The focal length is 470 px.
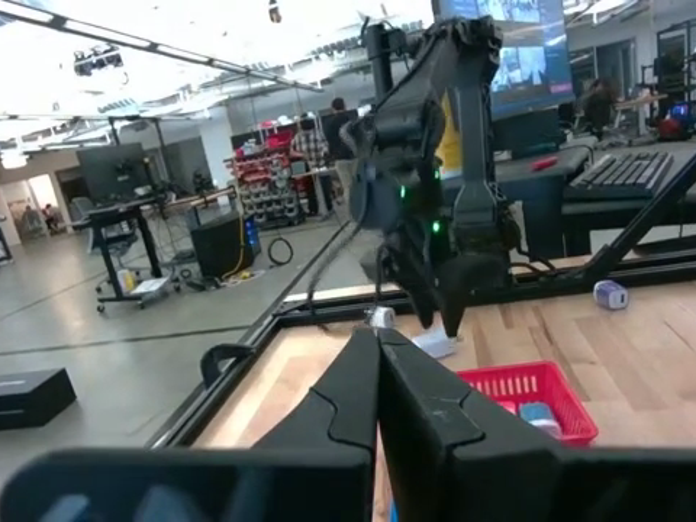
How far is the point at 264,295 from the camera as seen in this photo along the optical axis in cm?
375.4

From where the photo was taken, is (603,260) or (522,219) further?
(522,219)

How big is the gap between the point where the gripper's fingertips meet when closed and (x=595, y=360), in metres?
0.507

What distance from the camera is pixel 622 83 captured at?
451.7cm

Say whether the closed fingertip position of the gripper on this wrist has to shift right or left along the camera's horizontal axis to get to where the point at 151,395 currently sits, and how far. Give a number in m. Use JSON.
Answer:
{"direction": "left", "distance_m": 1.071}

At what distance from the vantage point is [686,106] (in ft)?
14.610

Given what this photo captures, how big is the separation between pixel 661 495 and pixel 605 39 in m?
5.465

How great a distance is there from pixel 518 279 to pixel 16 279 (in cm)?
624.5

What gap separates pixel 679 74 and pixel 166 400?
5.131 meters

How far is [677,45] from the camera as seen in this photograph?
4381mm

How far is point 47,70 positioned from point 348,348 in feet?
19.831

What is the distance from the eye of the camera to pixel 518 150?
125.7 centimetres

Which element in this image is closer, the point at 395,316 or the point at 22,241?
the point at 395,316

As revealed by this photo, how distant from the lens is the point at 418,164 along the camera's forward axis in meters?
0.504

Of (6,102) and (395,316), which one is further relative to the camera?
(6,102)

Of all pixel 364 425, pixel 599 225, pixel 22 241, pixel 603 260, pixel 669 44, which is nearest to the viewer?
pixel 364 425

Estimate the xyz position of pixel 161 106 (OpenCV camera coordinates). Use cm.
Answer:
(-205.4, -169.9, 510.0)

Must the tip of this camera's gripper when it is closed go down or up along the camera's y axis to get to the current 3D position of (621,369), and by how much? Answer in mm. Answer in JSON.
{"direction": "down", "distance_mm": 94}

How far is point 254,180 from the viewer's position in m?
5.251

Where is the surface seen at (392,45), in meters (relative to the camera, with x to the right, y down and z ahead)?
(0.109, -0.536, 1.174)

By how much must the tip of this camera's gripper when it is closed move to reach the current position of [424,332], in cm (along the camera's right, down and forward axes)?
(10.3, 8.4, 57.6)

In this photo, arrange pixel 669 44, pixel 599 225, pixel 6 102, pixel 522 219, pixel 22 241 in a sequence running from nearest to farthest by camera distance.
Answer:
1. pixel 599 225
2. pixel 522 219
3. pixel 669 44
4. pixel 6 102
5. pixel 22 241

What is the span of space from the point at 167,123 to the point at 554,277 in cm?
521.3

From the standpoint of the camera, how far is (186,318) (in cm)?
357.9

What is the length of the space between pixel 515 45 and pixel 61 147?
5.349 meters

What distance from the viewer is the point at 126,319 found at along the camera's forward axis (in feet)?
12.525

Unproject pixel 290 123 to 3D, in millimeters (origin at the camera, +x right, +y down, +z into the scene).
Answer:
(-642, -1523, 5221)
